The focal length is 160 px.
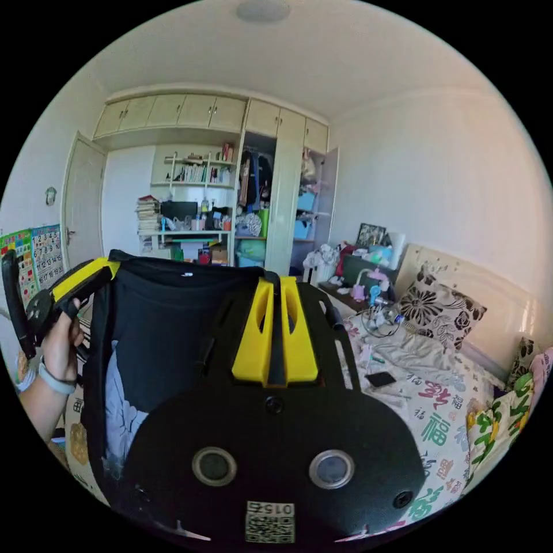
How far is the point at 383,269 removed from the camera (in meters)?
1.05

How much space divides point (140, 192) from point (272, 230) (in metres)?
1.88

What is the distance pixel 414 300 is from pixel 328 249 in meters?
0.88

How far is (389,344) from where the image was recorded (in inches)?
26.97

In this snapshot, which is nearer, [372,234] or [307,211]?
[372,234]

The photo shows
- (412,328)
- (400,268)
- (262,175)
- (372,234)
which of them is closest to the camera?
(412,328)

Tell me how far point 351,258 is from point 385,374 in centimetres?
96.8

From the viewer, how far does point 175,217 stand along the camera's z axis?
157.8 centimetres

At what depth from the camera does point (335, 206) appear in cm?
185.2

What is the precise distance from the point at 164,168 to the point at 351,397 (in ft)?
8.51

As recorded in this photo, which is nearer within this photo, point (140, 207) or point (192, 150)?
point (140, 207)

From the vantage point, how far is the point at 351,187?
1.58 m

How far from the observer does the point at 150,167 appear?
1453 mm

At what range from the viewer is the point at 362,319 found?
91.0cm

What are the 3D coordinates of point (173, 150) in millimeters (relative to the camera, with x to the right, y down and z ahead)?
(-1364, -1752, 1489)

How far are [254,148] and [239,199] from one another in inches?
34.08

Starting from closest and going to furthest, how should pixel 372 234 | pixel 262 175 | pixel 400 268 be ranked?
pixel 400 268
pixel 372 234
pixel 262 175

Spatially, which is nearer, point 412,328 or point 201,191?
point 412,328

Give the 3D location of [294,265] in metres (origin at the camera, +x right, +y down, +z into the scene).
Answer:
(0.302, -0.245, 2.554)

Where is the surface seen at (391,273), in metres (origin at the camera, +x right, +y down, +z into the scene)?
(0.986, -0.067, 1.163)

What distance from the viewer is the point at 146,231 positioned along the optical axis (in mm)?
1368

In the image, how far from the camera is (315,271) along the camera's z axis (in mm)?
1526

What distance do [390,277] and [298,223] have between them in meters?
1.42
